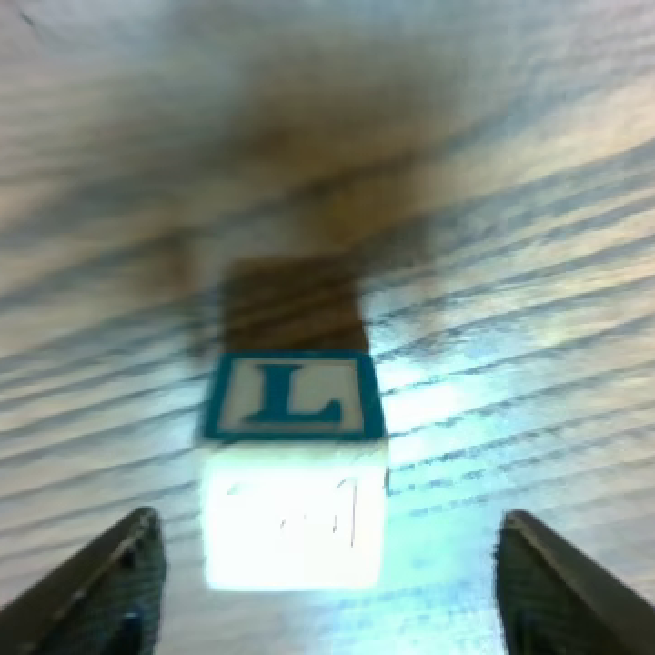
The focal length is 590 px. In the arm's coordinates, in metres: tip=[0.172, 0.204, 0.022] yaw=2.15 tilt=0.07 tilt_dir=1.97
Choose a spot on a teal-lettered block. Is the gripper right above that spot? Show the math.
Teal-lettered block: at (290, 393)
Where the gripper would land: (326, 537)
Gap right in the image ≈ -0.005 m
Gap up in the image ≈ 0.019 m
Image right, in the arm's axes = (cos(yaw), sin(yaw)) = (cos(2.15), sin(2.15)) = (-0.547, 0.837)
Image up, in the arm's axes = (-sin(yaw), cos(yaw)) = (-0.837, -0.547)
Move = gap right × image right + gap up × image up = -0.005 × (-0.547, 0.837) + 0.019 × (-0.837, -0.547) = (-0.013, -0.015) m
New position = tip + move = (0.172, 0.204) + (-0.013, -0.015) = (0.159, 0.189) m
Length of the move = √((-0.013)² + (-0.015)²) = 0.01985 m
Lined up (within 0.02 m)? 0.01985 < 0.02, so yes
